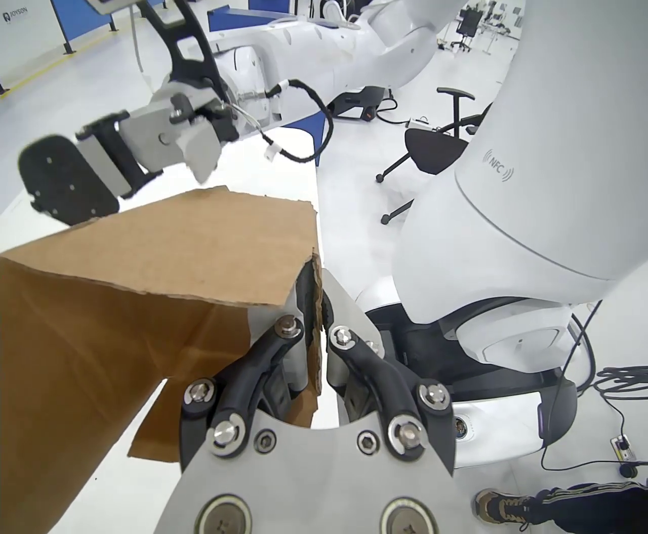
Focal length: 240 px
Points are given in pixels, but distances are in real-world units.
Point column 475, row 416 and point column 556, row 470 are 80.8 cm apart.
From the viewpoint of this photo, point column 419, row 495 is 4.9 cm away.
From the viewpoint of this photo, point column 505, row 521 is 61.8 cm away.
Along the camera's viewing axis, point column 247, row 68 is 24.5 cm out.
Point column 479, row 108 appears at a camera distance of 305.6 cm.
